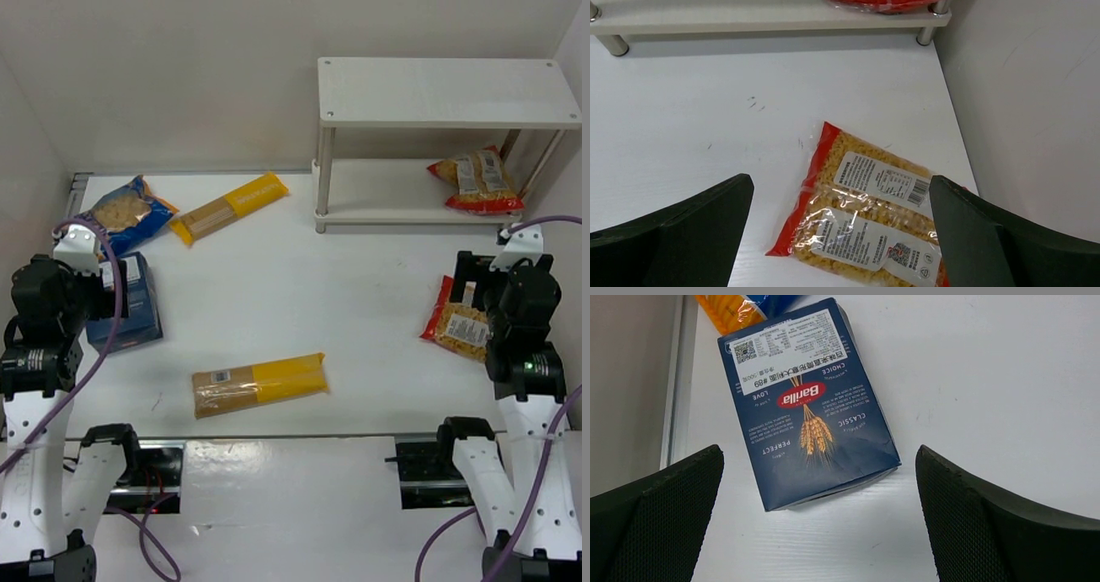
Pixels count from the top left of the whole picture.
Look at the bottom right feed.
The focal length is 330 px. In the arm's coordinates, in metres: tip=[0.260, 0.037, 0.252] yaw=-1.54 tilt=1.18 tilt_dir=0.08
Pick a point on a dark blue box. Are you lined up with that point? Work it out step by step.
Dark blue box: pixel (809, 405)
Spot straight below the gripper: (845, 482)
Offset right in the image ~ -0.035 m
Offset up in the image ~ 0.075 m
Image right, in the arm's axes = (cos(yaw), sin(yaw)) = (cos(-1.54), sin(-1.54)) = (0.031, -1.000)
Image up, in the arm's axes = (-sin(yaw), cos(yaw)) = (1.000, 0.031)
Move = offset right * image right + offset up * image up = -0.035 * (0.031, -1.000) + 0.075 * (1.000, 0.031) = (0.074, 0.037) m
New position = tip + move = (0.260, 0.037) + (0.074, 0.037) = (0.334, 0.074) m
Distance to move = sqrt(0.074**2 + 0.037**2) = 0.083 m
Lined up (within 0.02 m)? 0.083 >= 0.02, so no
